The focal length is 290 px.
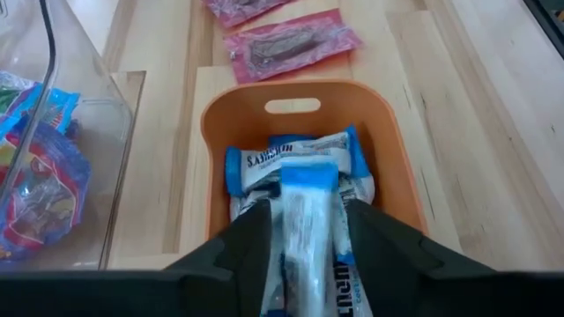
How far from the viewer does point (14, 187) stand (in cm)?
16.1

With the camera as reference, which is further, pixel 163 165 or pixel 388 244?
pixel 163 165

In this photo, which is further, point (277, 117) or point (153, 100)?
point (153, 100)

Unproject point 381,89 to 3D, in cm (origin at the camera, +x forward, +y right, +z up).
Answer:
(23.3, 7.9, 5.9)

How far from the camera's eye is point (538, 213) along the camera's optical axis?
7.31 inches

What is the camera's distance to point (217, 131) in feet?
0.540

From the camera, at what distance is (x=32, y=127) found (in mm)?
157

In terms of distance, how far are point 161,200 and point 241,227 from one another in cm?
13.3

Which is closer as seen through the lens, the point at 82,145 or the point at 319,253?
the point at 319,253

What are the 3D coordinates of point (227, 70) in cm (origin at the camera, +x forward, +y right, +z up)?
(24.3, -4.8, 7.7)

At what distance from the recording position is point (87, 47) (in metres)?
0.257

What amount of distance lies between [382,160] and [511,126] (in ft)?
0.445

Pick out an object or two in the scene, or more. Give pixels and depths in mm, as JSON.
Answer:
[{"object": "orange tray", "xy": [394, 167], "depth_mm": 147}, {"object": "blue-and-white bar", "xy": [307, 220], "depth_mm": 138}]

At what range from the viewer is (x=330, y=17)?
26.4 centimetres

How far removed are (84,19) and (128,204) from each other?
206 millimetres

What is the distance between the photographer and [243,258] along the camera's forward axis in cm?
6.4

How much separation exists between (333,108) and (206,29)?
6.55 inches

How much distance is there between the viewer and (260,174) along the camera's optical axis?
0.163m
